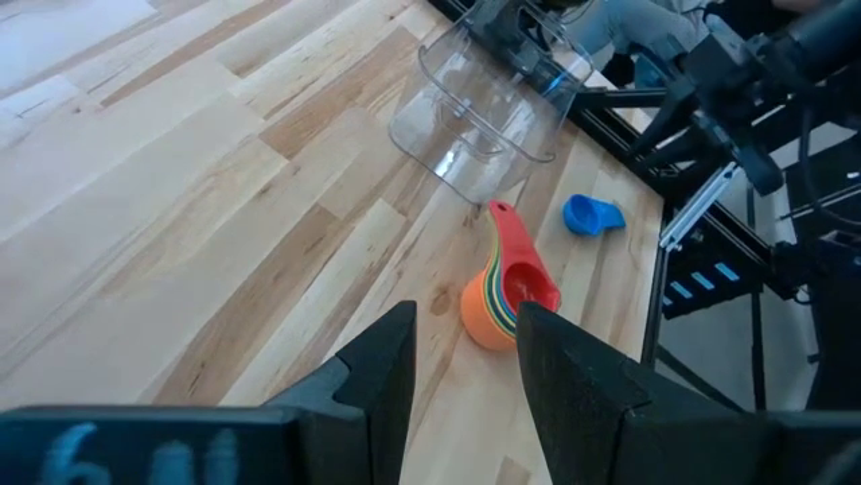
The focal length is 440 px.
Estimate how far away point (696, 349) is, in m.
2.025
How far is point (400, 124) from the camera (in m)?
0.479
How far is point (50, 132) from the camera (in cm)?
33.2
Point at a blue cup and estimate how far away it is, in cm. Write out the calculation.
Pixel: (591, 214)
Opposite edges: (593, 198), (593, 236)
Size in the image = 236 - 198 = 38 px
Physical size ≈ 5.1 cm
Depth = focal length * physical size / size in the image = 440 * 5.1 / 38 = 59.1 cm
